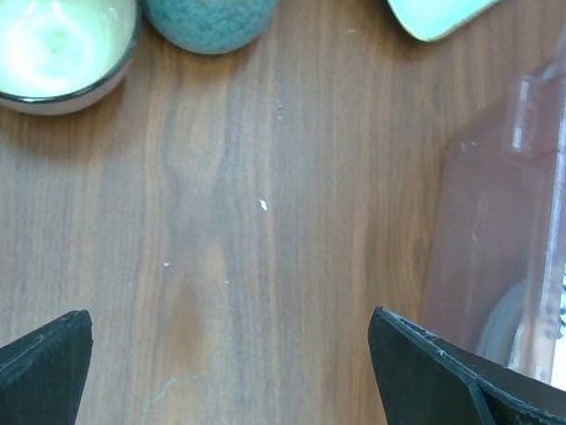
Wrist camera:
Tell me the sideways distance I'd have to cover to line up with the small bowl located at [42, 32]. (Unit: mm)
Measured left/right from the fingertips, the small bowl located at [42, 32] sits 138 millimetres left.
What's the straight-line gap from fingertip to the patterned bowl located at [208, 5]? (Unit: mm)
The distance separating the patterned bowl located at [208, 5] from the fingertips is 246 millimetres.
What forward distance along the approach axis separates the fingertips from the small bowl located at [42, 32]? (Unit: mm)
For the fingertips to be even with the small bowl located at [42, 32], the arm must advance 270 millimetres.
